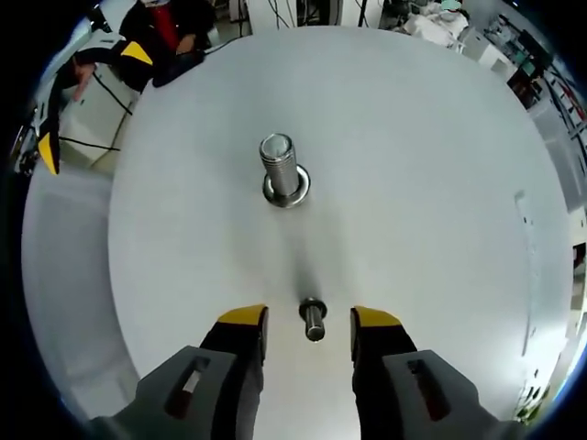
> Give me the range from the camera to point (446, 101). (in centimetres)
18.9 cm, roughly.
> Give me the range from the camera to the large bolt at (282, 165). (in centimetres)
10.2 cm, roughly.
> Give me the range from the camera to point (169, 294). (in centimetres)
14.7 cm, roughly.
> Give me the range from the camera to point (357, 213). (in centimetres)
15.6 cm, roughly.
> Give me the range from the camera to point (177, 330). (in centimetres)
13.9 cm, roughly.
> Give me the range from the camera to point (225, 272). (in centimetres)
15.0 cm, roughly.
